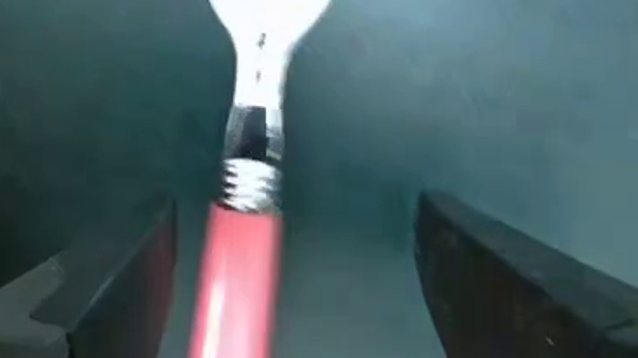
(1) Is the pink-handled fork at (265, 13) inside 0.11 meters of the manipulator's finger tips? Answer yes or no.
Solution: Yes
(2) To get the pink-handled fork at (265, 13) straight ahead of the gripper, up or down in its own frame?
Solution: Up
